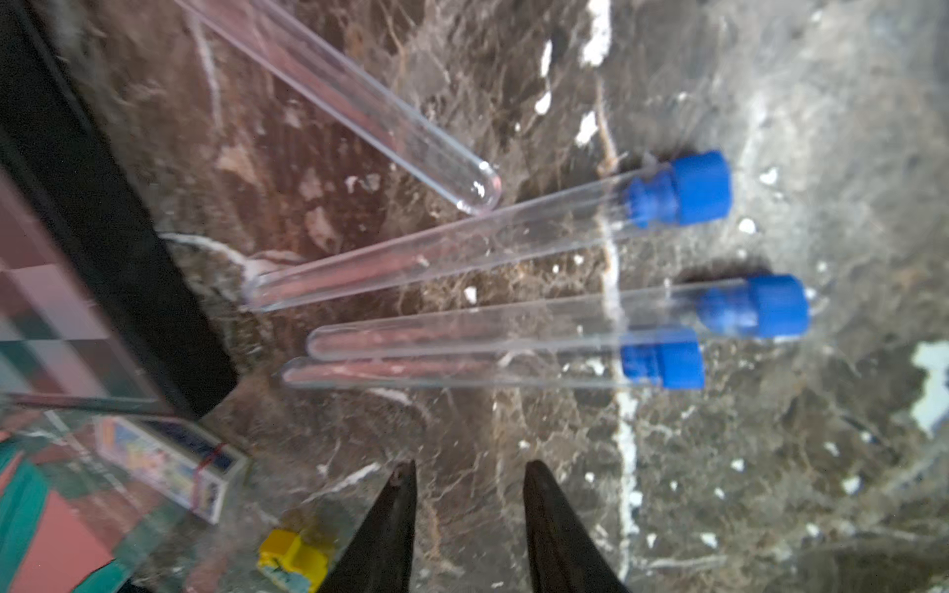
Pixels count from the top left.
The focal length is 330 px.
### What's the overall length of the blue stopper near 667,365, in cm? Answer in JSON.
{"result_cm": 2.3}

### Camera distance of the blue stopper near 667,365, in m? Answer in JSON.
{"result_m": 0.099}

